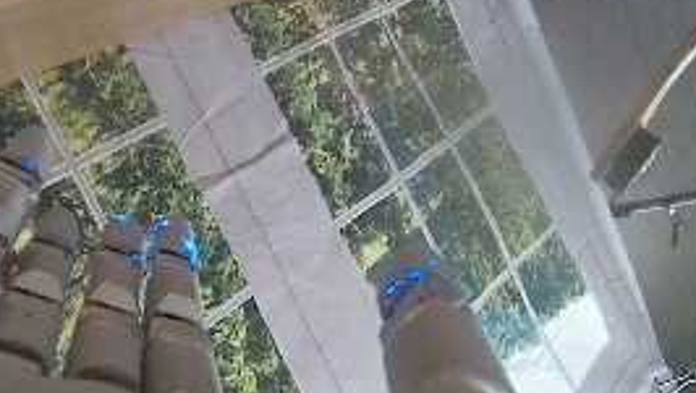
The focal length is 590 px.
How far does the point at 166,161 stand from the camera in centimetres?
59.9

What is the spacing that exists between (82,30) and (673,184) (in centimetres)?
186.2

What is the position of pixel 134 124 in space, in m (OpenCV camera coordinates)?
(-0.222, -0.071, 0.583)

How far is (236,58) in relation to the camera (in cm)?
69.1

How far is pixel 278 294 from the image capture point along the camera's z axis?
65.9cm

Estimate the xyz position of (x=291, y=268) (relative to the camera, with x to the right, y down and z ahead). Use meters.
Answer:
(-0.068, 0.077, 0.678)

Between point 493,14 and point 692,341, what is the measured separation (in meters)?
1.582

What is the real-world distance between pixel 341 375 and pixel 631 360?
0.589 meters

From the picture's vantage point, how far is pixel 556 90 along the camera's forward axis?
1048 mm

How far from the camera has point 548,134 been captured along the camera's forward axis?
1064mm

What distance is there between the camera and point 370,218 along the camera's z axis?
0.775 meters

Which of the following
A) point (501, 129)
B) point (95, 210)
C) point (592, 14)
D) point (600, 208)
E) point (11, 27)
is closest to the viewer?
point (11, 27)

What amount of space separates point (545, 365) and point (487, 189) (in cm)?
24.9

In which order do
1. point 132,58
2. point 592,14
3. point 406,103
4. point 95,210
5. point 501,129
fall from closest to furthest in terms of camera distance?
point 95,210 → point 132,58 → point 406,103 → point 501,129 → point 592,14

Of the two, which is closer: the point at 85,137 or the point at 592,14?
the point at 85,137

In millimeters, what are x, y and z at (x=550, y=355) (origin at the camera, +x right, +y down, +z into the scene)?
(282, 218, 949)

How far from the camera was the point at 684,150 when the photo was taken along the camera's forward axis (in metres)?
1.904

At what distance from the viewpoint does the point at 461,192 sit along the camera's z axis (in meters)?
0.899

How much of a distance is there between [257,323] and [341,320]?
0.118 metres

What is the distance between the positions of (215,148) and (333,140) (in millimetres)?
173

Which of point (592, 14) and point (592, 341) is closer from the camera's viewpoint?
point (592, 341)

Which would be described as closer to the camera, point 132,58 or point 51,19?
point 51,19

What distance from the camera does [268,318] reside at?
0.644 metres
